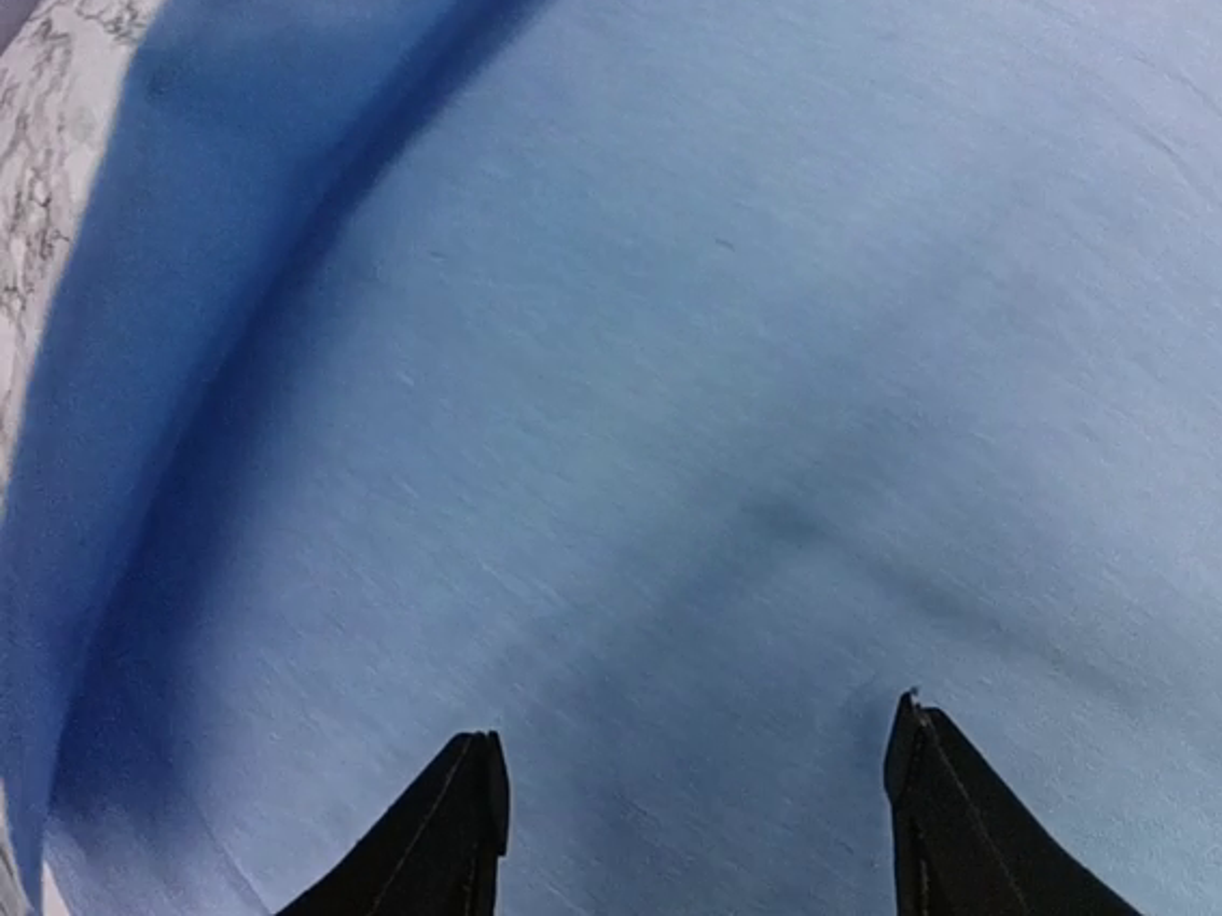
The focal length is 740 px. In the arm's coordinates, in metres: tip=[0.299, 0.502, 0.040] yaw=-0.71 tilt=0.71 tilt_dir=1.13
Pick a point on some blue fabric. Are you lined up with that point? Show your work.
Blue fabric: pixel (639, 328)
Where the gripper would land if lowered vertically: (711, 731)
Offset right in the image ≈ -0.012 m
Offset up in the image ≈ 0.071 m
Image right, in the arm's axes = (cos(yaw), sin(yaw)) = (cos(-0.71), sin(-0.71)) = (0.758, -0.652)
Image up, in the arm's axes = (-sin(yaw), cos(yaw)) = (0.652, 0.758)
Move = offset right * image right + offset up * image up = -0.012 * (0.758, -0.652) + 0.071 * (0.652, 0.758) = (0.037, 0.062) m
Target = tip + move = (0.299, 0.502) + (0.037, 0.062) = (0.336, 0.564) m
Length of the move = sqrt(0.037^2 + 0.062^2) = 0.072 m
Lined up (within 0.02 m)? 0.072 >= 0.02, so no
